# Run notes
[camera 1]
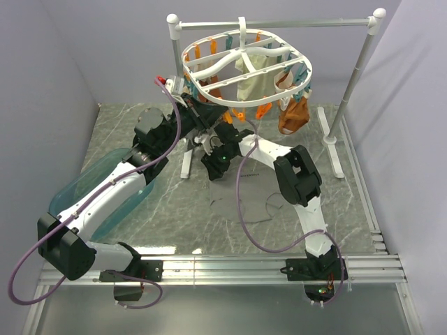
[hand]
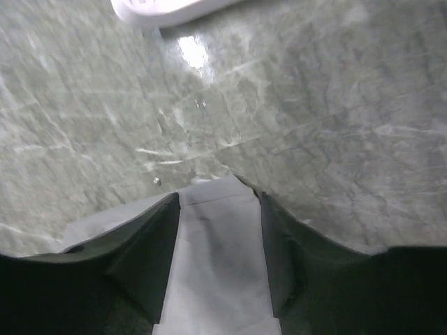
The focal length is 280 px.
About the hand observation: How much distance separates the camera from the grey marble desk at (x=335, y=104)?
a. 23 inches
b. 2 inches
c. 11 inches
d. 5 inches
d.
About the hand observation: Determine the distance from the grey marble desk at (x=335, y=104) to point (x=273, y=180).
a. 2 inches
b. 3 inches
a.
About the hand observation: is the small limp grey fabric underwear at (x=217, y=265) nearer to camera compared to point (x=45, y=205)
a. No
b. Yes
b.
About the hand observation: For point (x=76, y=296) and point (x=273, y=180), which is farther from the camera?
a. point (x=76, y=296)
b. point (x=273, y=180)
b.
